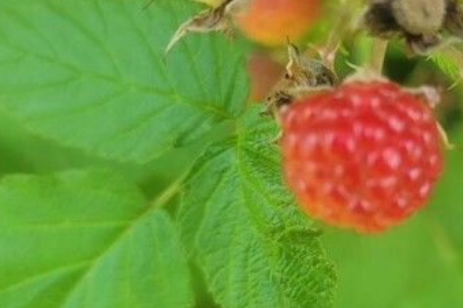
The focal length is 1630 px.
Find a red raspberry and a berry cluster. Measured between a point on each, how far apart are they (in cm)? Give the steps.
Red raspberry: at (361, 154), depth ≈ 13.9 cm
Berry cluster: at (409, 6), depth ≈ 13.7 cm
Offset in the image plane ≈ 1.3 cm
Depth offset = 13.9 − 13.7 = 0.2 cm
Straight-line distance = √(offset in the image plane² + depth offset²) = √(1.3² + 0.2²) = 1.3 cm
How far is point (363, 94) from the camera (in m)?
0.141
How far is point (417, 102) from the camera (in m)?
0.143
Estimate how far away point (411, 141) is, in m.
0.141
